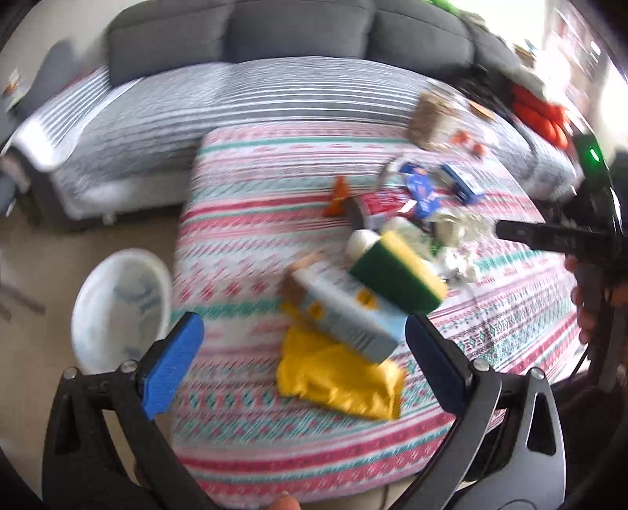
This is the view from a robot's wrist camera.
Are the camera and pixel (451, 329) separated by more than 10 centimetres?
Yes
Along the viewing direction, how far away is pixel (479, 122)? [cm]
Around 39.0 centimetres
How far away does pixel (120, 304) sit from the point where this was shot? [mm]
Around 315 millimetres
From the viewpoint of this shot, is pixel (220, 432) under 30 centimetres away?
Yes
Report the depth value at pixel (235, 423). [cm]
Around 16.5 centimetres
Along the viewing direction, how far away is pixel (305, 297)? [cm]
Around 20.6 centimetres
